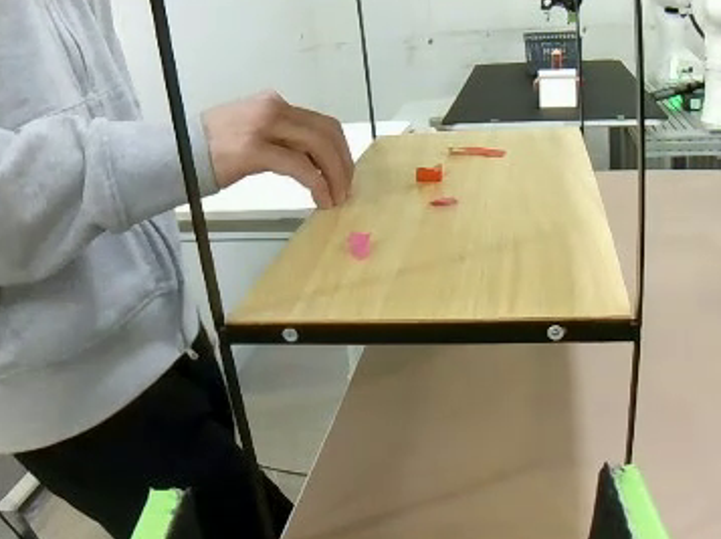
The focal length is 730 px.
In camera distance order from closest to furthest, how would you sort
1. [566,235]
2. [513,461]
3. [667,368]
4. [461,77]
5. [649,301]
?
[566,235]
[513,461]
[667,368]
[649,301]
[461,77]

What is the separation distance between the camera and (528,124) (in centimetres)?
180.8

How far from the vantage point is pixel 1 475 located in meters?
1.794

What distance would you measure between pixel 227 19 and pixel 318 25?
0.896 metres

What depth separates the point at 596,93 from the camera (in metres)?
2.039

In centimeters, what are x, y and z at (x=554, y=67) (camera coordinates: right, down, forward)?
(59.0, -61.2, 211.6)

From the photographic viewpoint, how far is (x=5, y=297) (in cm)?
51.3

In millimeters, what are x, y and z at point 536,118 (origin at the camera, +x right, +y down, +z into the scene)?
(459, -394, 1845)

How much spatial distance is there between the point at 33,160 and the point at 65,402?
24.4 cm

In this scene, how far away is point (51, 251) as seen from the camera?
0.446 meters

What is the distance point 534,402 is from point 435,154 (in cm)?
22.1

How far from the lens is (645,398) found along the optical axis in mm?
525

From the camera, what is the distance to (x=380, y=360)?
24.59 inches

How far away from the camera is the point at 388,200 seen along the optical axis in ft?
1.661

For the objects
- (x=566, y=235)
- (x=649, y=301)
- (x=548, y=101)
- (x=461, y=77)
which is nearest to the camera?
(x=566, y=235)

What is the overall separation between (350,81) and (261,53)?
2.219ft

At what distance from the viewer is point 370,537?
1.393ft

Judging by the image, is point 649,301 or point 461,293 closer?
point 461,293

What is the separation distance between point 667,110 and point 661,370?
1864 millimetres

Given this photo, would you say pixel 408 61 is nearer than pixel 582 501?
No

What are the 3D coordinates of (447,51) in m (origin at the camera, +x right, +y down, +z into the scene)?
(0.424, -1.057, 3.430)

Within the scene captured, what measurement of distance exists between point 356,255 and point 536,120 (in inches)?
59.72
